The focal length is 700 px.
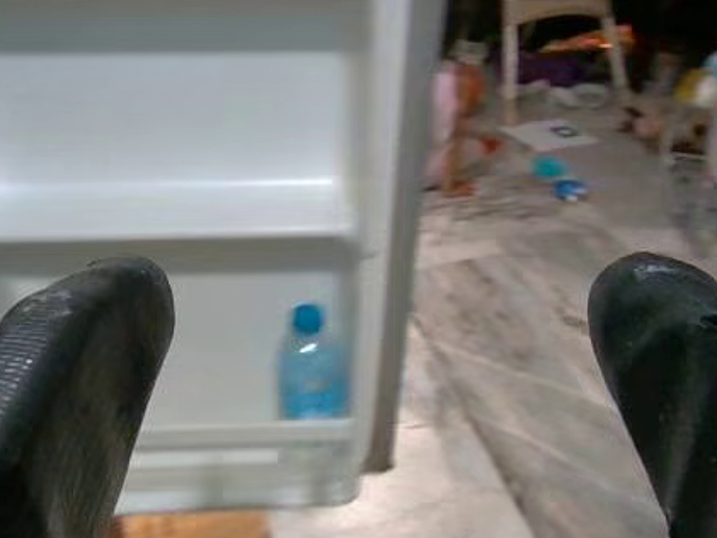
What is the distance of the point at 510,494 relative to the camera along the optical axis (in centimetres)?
107.6

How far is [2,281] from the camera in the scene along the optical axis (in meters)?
0.541

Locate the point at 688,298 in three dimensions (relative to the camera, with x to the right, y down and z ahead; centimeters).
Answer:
(3.9, 0.3, 8.3)

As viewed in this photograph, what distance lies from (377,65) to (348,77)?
0.122 ft

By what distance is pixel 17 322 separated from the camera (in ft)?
0.238

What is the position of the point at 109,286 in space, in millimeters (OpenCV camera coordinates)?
(-30, 2, 83)

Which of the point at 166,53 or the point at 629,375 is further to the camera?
the point at 166,53

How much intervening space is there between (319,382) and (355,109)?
0.803 feet

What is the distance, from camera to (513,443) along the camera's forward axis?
45.40 inches

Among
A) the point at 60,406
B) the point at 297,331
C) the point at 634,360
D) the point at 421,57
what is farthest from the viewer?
the point at 297,331

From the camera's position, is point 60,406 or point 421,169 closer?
point 60,406

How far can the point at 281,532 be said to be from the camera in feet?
3.305

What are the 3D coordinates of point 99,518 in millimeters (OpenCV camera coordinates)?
(-29, 28, 79)

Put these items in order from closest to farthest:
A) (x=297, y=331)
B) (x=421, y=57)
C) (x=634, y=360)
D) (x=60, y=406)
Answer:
(x=60, y=406)
(x=634, y=360)
(x=421, y=57)
(x=297, y=331)

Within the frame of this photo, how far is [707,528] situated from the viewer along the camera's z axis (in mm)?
76

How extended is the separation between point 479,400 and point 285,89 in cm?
84.8

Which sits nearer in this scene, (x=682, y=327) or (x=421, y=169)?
(x=682, y=327)

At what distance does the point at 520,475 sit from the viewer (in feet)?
3.615

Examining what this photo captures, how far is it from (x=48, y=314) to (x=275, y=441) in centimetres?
61.1

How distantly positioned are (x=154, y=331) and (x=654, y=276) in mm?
66

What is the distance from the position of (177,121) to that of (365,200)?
150 millimetres

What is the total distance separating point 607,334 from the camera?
3.85 inches

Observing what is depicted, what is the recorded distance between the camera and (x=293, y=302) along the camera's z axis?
60.2 cm
